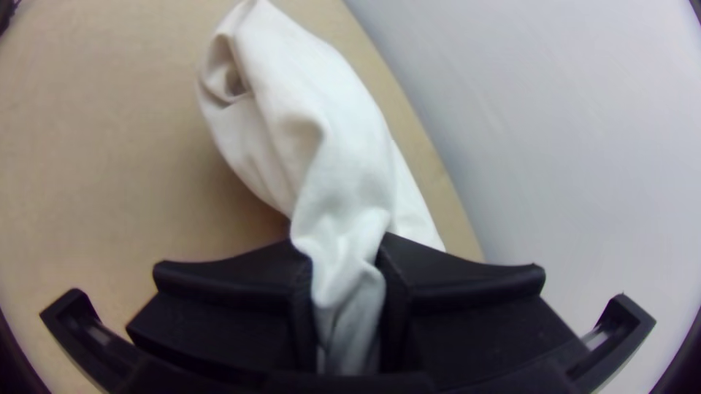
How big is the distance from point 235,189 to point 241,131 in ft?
0.301

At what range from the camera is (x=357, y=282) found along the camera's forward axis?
0.067m

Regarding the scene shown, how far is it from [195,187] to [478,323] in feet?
0.594

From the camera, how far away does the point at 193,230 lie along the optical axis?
141 mm

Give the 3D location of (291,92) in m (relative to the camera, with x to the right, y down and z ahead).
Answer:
(-0.021, -0.027, 0.084)

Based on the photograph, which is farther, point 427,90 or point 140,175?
point 427,90

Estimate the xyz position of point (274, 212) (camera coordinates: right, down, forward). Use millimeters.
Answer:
(-60, 35, 186)

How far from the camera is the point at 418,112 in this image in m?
0.420

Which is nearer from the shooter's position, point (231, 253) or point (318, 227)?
point (318, 227)

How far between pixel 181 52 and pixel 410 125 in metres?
0.320

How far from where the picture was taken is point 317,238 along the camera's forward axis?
7.6 centimetres

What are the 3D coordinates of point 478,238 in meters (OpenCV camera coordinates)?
(0.224, 0.125, 0.390)

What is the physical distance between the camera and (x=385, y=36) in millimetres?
424

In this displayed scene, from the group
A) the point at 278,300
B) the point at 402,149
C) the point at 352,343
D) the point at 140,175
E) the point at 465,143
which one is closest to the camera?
the point at 278,300

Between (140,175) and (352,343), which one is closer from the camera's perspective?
(352,343)

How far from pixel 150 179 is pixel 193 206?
0.127 feet

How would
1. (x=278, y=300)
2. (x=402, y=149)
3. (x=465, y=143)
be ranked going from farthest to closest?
1. (x=465, y=143)
2. (x=402, y=149)
3. (x=278, y=300)

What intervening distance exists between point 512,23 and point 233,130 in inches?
15.76

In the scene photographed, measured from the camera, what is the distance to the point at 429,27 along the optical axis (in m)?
0.367

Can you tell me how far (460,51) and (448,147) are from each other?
163mm

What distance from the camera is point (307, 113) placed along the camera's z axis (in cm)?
8.1

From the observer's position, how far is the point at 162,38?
174 mm

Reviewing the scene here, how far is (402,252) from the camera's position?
6.7 cm
